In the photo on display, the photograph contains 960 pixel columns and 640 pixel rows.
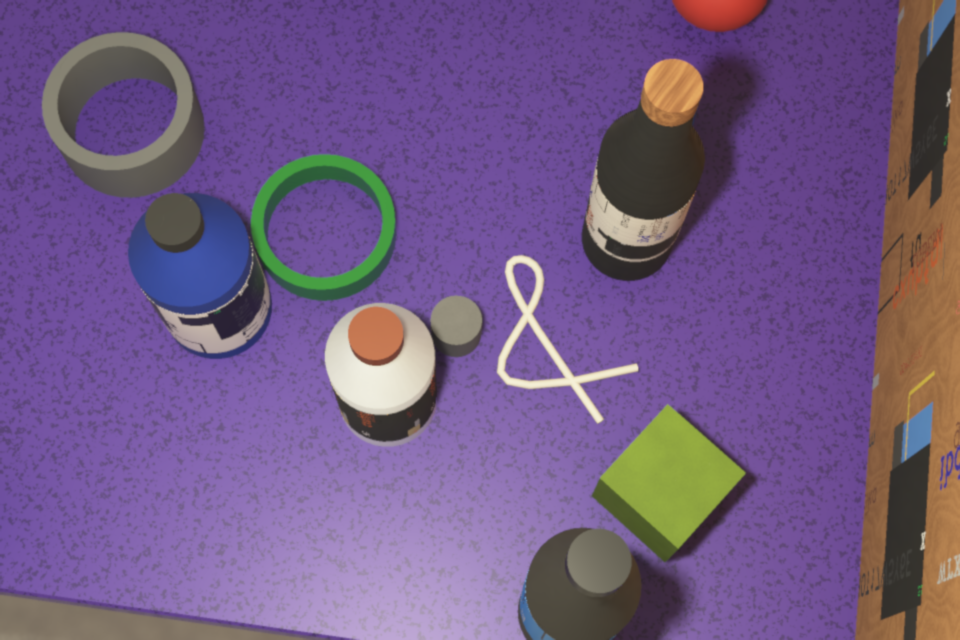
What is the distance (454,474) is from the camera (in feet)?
3.164

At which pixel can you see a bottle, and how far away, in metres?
[383,373], 0.851 metres

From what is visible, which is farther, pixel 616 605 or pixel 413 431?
pixel 413 431

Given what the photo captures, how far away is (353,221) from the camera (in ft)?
3.317

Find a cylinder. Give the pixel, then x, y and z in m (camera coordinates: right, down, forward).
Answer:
[456,326], at (-0.015, 0.004, 0.961)

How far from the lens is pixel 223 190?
1016 millimetres

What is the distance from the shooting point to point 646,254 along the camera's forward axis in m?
0.952

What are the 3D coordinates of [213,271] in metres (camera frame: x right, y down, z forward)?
(-0.149, -0.027, 0.866)

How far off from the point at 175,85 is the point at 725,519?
450mm

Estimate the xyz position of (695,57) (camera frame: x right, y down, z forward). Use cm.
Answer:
(14.6, -17.8, 104.8)

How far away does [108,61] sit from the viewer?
39.73 inches

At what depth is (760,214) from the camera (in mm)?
1016

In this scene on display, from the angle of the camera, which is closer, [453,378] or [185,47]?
[453,378]

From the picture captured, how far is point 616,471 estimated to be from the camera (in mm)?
904

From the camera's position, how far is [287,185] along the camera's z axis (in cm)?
100.4

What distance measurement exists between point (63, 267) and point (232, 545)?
0.214 m

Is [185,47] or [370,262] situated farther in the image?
[185,47]

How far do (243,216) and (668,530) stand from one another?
1.132ft

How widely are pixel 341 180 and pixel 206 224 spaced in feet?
0.575
